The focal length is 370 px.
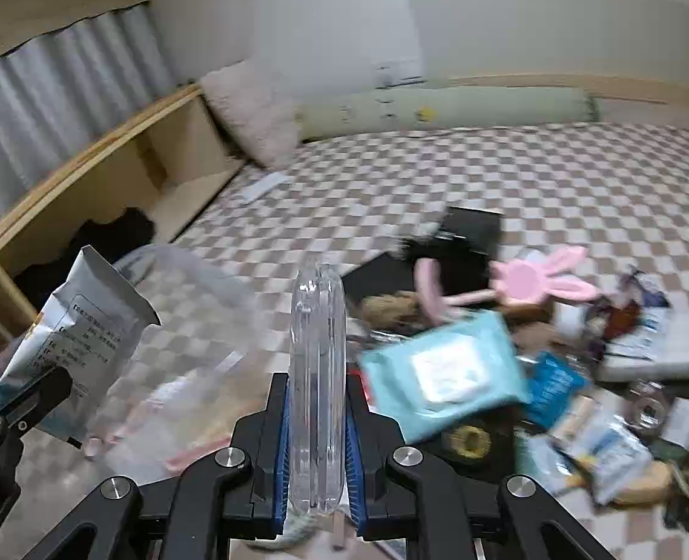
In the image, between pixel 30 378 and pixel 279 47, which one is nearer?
pixel 30 378

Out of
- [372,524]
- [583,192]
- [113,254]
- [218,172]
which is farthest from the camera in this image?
[218,172]

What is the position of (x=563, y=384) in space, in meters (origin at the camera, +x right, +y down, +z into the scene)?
(0.220, 0.101, 0.316)

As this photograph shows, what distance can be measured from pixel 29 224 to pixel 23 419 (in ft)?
2.776

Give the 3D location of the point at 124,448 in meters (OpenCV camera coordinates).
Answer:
(-0.290, 0.224, 0.399)

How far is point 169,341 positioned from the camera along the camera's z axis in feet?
1.891

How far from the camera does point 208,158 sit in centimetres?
101.5

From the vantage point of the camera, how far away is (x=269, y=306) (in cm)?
60.8

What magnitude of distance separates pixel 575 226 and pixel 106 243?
94.3 cm

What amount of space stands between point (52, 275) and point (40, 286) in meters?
0.038

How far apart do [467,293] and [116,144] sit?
0.739 metres

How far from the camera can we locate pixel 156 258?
43.1 cm

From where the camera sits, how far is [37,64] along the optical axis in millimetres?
637

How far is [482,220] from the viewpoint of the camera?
0.562 m

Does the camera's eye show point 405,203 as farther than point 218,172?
No

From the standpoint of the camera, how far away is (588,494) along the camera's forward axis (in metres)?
0.267

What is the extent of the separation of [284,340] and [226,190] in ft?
1.963

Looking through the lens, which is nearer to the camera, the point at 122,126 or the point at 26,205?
the point at 26,205

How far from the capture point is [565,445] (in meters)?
0.294

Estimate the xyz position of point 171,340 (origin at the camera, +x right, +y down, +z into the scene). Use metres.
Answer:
(-0.290, 0.102, 0.575)

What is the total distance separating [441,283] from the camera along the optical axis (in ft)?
1.625

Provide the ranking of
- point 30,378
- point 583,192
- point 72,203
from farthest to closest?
point 72,203
point 583,192
point 30,378

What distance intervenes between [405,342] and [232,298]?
17.9cm
